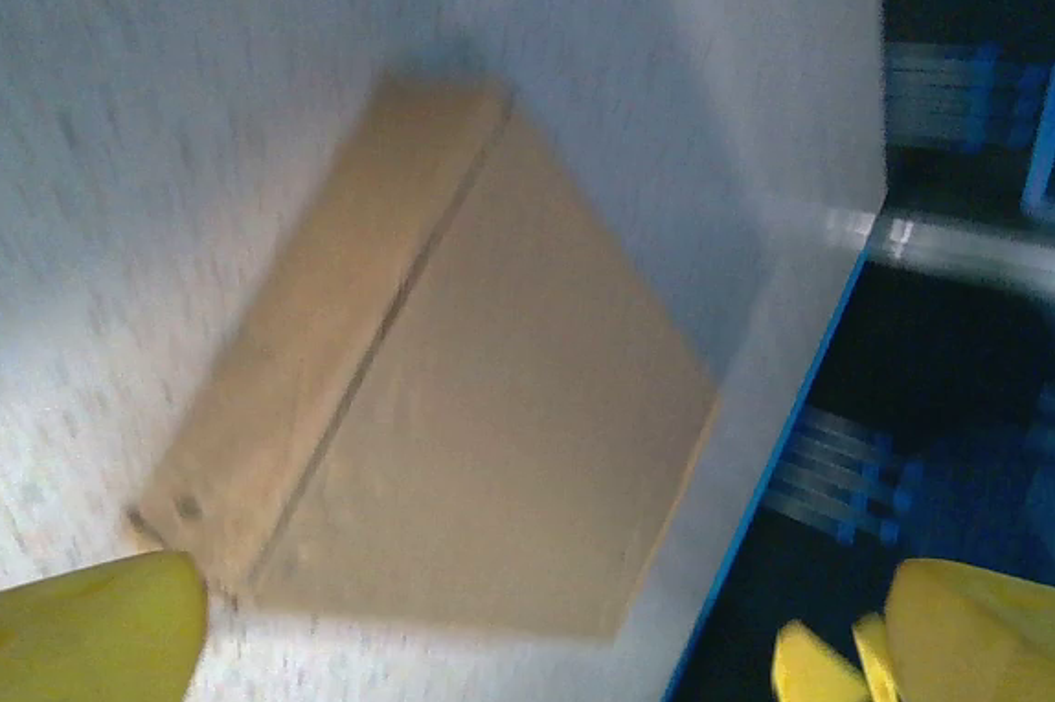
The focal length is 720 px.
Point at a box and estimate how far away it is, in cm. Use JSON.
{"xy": [445, 421], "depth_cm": 22.7}
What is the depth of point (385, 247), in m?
0.201
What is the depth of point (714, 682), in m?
0.761
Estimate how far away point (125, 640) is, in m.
0.078
